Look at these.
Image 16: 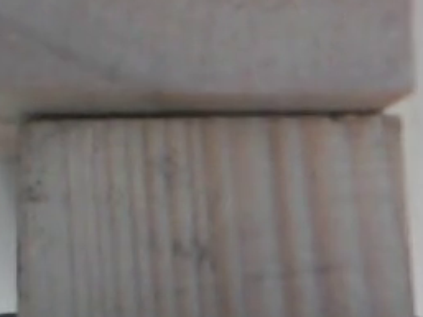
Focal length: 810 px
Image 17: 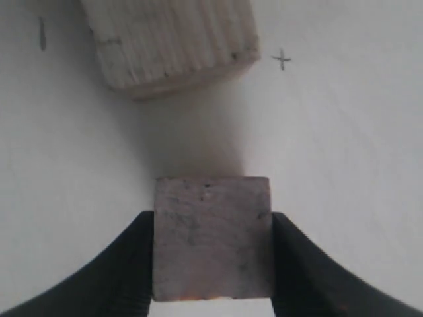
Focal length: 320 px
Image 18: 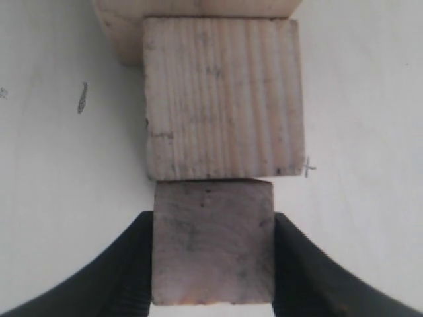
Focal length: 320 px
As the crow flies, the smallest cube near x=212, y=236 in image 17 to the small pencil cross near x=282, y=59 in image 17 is 0.095 m.
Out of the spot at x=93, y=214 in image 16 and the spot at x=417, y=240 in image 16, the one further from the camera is the spot at x=417, y=240 in image 16.
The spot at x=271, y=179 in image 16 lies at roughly 0.092 m from the camera.
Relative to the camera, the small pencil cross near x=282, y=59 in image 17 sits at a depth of 0.155 m.
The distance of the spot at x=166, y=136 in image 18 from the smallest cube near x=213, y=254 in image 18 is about 0.035 m.
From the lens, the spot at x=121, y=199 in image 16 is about 0.091 m away.
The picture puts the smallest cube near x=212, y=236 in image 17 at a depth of 0.099 m.
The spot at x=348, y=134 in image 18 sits 0.158 m from the camera.
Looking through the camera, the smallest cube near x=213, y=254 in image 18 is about 0.090 m away.
